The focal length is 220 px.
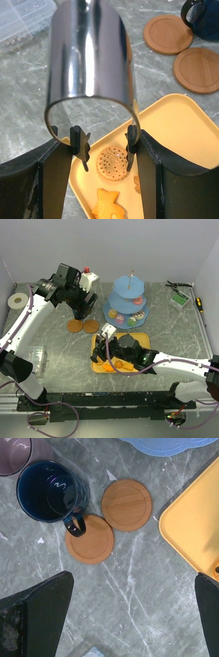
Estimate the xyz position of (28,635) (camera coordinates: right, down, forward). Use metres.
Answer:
(-0.033, 0.037, 0.098)

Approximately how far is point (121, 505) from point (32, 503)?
0.468ft

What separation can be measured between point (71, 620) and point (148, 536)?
0.223 meters

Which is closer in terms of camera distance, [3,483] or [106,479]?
[106,479]

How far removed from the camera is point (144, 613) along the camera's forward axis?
42.4 cm

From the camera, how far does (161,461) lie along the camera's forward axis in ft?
1.242

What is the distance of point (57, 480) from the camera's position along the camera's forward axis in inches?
16.09

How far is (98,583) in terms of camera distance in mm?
433

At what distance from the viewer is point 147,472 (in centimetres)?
38.6

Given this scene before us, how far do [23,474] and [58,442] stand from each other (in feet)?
0.368

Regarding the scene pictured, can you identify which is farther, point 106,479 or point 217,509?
point 106,479

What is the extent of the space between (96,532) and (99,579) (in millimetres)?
90

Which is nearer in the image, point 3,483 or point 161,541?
point 161,541

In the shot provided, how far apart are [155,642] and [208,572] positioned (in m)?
0.171

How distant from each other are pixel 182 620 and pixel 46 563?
0.281 m

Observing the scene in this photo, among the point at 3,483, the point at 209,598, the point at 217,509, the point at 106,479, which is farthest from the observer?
the point at 3,483

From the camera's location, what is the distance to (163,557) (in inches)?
15.82

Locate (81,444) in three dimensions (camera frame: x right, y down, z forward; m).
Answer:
(-0.048, -0.180, 0.402)

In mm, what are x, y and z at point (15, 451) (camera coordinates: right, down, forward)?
(-162, -168, 417)

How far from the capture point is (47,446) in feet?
1.268

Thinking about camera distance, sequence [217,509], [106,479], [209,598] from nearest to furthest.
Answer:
1. [209,598]
2. [217,509]
3. [106,479]

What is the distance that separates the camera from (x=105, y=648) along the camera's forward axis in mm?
450

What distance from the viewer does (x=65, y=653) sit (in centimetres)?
46.8
